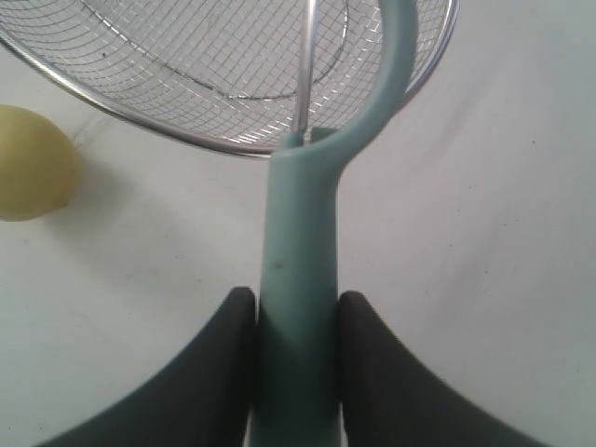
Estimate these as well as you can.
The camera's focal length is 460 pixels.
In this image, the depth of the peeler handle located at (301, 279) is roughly 10.9cm.
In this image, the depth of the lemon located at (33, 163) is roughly 21.9cm.
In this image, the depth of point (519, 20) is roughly 29.4cm.
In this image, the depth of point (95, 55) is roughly 27.5cm.
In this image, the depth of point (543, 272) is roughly 28.1cm.
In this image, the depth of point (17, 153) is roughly 21.5cm.
